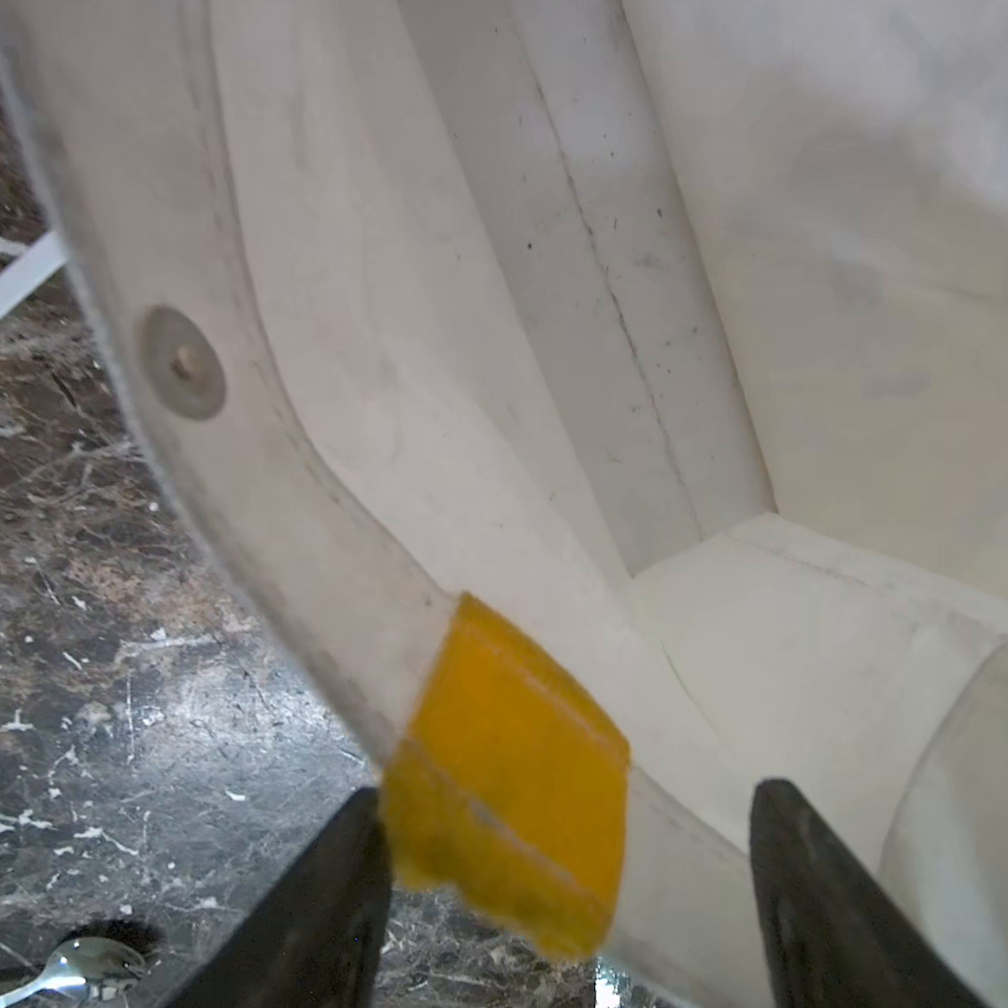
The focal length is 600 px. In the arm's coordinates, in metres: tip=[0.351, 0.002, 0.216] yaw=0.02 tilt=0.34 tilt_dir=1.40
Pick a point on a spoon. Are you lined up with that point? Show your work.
Spoon: at (97, 967)
Where the gripper would land: (566, 815)
Offset right in the image ≈ -0.223 m
Offset up in the image ≈ -0.203 m
Image right, in the arm's axes = (cos(yaw), sin(yaw)) = (cos(0.02), sin(0.02)) = (1.000, 0.020)
Image up, in the arm's axes = (-sin(yaw), cos(yaw)) = (-0.020, 1.000)
Move = offset right × image right + offset up × image up = -0.223 × (1.000, 0.020) + (-0.203) × (-0.020, 1.000) = (-0.219, -0.207) m
Goal = tip + move = (0.351, 0.002) + (-0.219, -0.207) = (0.132, -0.205) m
Length of the move = √((-0.219)² + (-0.207)²) = 0.301 m
Lined up (within 0.02 m)? 0.301 ≥ 0.02, so no
